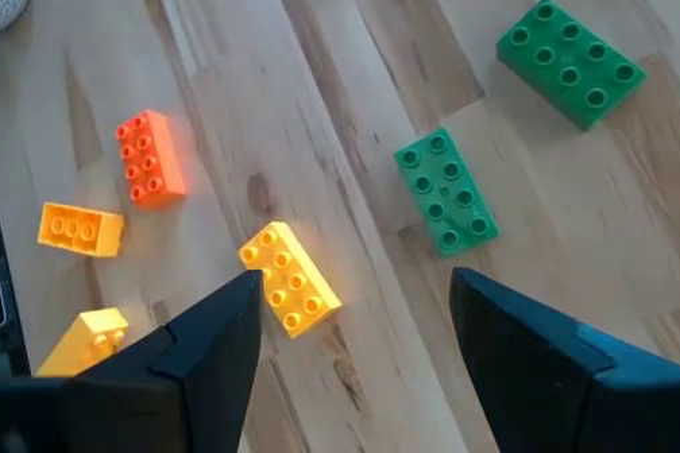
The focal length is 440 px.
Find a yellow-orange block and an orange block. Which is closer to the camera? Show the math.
Yellow-orange block: at (304, 302), depth ≈ 25.3 cm
Orange block: at (147, 151), depth ≈ 31.0 cm
Depths: 25.3 < 31.0
Answer: yellow-orange block
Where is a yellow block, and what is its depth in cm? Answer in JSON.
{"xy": [88, 344], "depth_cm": 30.2}
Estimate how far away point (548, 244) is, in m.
0.23
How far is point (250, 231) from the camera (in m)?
0.29
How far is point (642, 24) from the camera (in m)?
0.22
